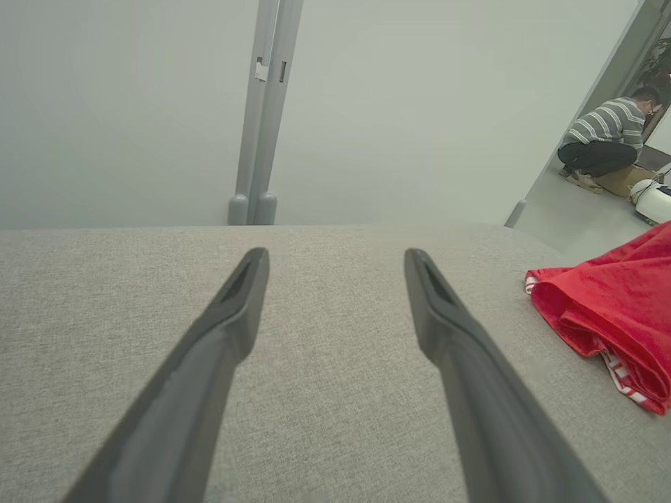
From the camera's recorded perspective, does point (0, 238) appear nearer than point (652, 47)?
Yes

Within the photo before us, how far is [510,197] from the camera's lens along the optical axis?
43.83 inches

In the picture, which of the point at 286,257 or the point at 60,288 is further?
the point at 286,257

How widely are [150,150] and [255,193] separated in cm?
19.9

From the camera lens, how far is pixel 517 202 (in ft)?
3.751

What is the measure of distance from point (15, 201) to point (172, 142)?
0.247 metres

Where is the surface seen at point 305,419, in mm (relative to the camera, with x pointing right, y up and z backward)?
(-17, -100, -203)

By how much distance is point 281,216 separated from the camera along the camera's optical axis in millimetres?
742

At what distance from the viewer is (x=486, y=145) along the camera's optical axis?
0.918 m

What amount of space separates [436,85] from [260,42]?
1.308ft

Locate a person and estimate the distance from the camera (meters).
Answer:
(610, 132), 2.422 meters

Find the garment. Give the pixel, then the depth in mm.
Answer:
[641,329], 314 mm

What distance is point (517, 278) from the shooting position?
17.00 inches

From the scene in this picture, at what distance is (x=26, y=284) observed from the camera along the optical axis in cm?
22.3

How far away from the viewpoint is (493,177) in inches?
39.83

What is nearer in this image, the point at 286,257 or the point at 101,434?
the point at 101,434

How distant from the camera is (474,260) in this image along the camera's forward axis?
0.440 metres

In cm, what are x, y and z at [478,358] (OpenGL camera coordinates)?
(3.0, -2.2, -7.1)

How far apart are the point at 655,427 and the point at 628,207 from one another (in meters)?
2.964
